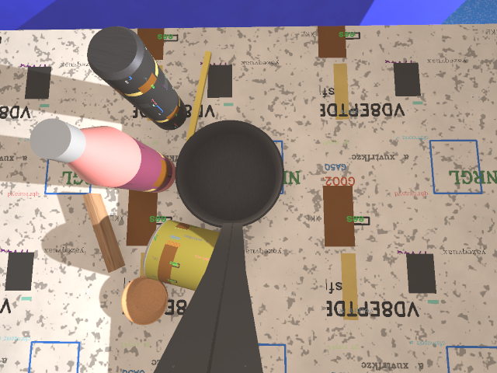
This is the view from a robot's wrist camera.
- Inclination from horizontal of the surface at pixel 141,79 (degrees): 90 deg
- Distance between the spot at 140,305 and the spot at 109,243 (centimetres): 9.8 centimeters
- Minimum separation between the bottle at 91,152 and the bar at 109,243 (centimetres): 6.1 centimeters
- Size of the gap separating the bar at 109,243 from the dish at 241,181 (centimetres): 12.3 centimeters
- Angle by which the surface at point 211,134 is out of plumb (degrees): 10 deg
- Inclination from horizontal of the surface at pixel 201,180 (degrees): 0 deg
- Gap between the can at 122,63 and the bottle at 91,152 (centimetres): 3.8 centimeters
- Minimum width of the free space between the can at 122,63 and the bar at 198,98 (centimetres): 0.7 centimeters
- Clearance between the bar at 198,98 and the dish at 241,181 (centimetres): 0.7 centimeters
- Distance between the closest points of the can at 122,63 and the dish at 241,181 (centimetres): 3.9 centimeters
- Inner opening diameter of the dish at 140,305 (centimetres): 6.1 centimeters
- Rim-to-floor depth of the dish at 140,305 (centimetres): 1.3 centimeters
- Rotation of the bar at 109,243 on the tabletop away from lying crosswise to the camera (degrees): 67 deg
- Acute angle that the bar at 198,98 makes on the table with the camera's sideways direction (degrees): 80 deg
